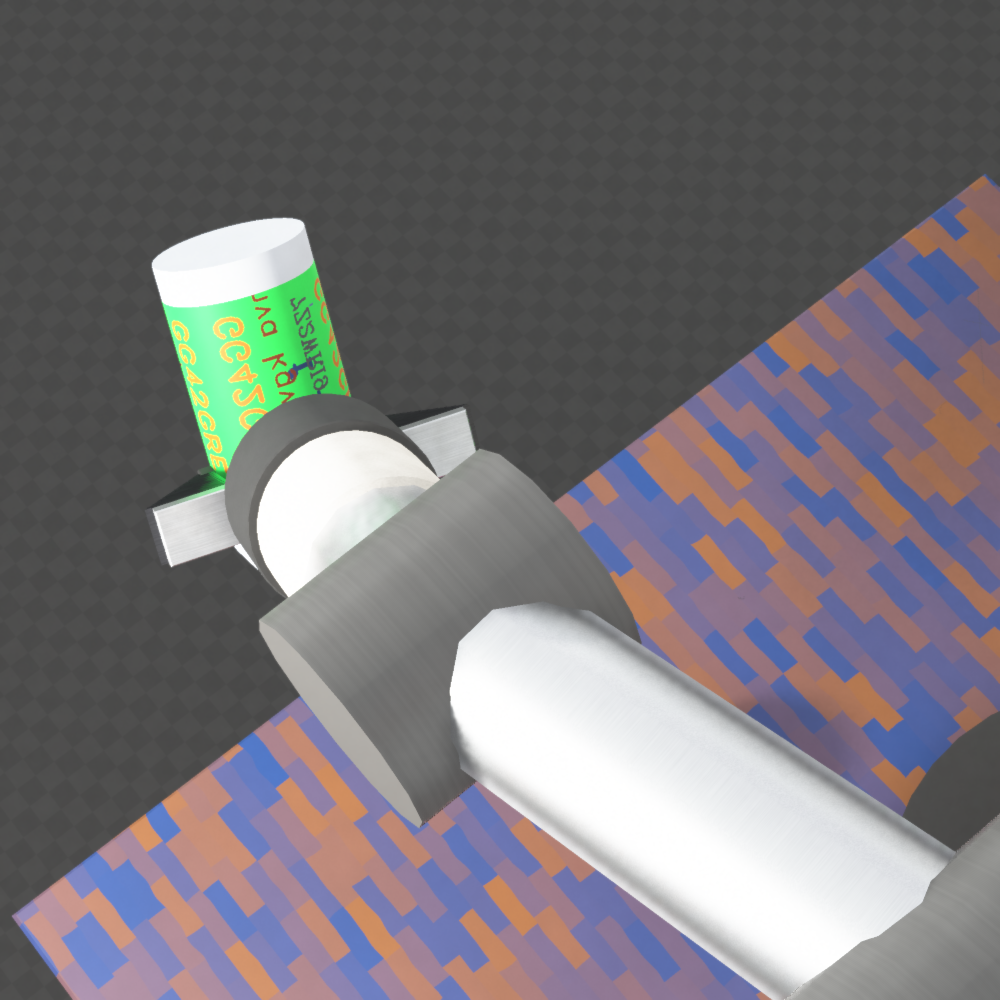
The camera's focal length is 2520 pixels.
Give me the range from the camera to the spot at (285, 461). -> 3.1 feet.
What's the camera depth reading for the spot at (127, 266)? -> 7.1 feet.
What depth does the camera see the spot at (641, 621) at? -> 4.4 feet.
